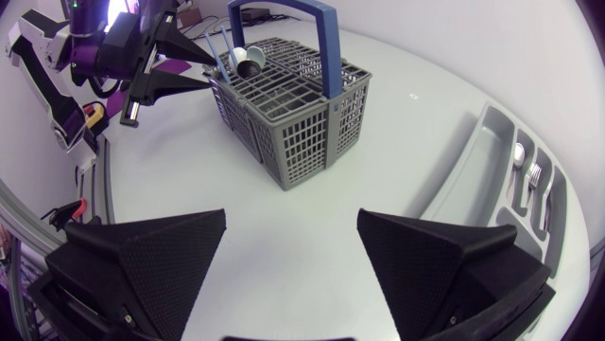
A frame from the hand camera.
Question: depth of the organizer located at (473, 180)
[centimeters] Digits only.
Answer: 25

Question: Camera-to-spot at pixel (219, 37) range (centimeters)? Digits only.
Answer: 81

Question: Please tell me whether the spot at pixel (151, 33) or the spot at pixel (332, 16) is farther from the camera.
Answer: spot at pixel (151, 33)

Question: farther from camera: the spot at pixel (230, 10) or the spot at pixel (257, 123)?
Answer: spot at pixel (230, 10)

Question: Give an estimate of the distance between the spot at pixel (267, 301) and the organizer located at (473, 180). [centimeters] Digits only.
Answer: 34

